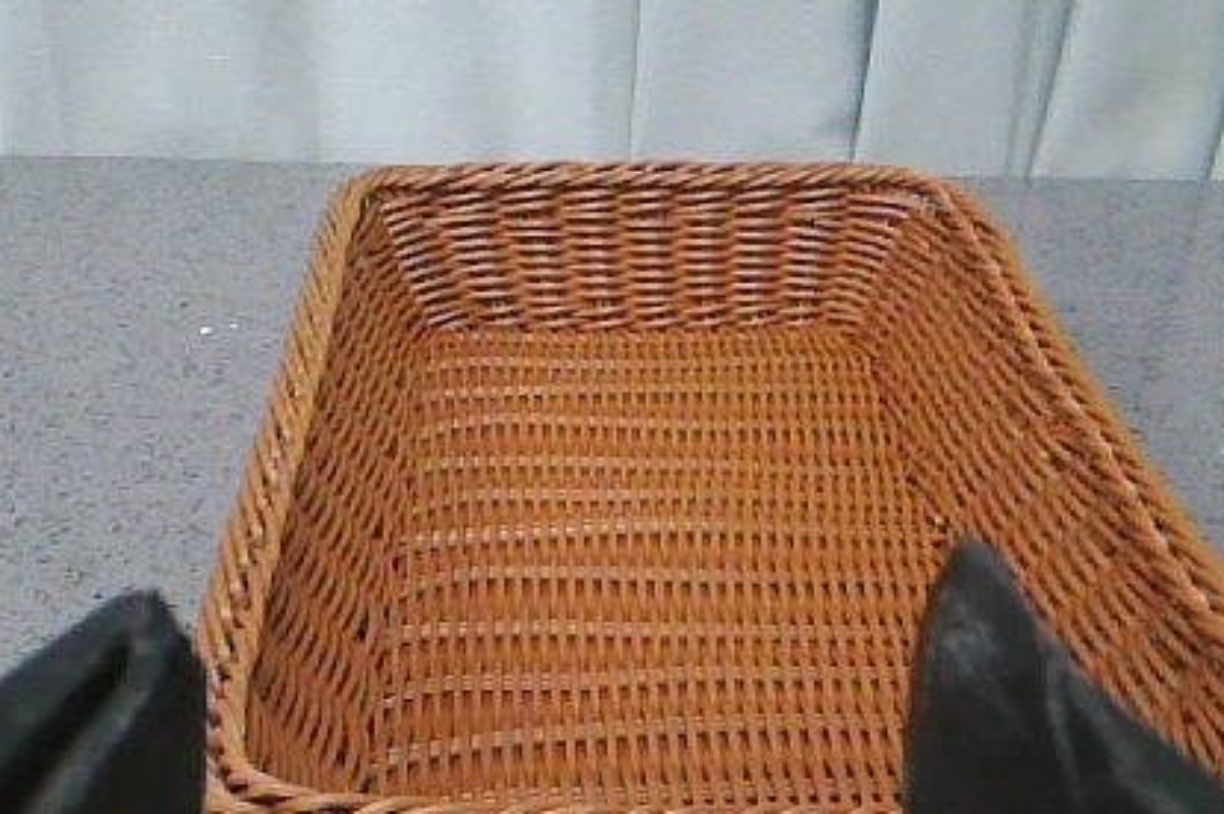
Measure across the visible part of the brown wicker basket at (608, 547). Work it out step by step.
True size ≈ 24.6 cm
Endpoints: (215, 567), (1188, 518)
Apparent size = sqrt((1188 - 215)^2 + (567 - 518)^2) = 974 px
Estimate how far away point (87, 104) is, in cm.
71.3
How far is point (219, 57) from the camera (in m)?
0.70
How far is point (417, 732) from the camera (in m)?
0.38
